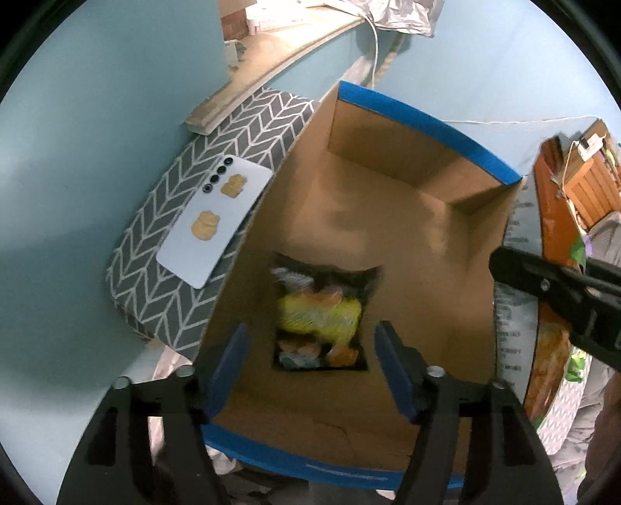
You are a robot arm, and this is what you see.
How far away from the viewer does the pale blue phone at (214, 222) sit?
The image puts the pale blue phone at (214, 222) at a depth of 247 millimeters.
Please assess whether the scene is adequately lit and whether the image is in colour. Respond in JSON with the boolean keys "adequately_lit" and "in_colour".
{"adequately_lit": true, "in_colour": true}
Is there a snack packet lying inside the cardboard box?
Yes, there is.
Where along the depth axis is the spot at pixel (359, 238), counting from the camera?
Looking through the camera, the spot at pixel (359, 238) is about 249 millimeters away.
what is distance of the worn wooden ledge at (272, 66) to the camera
The camera sees the worn wooden ledge at (272, 66) at a depth of 292 millimeters.
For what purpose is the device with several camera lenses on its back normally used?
Making calls and taking photographs
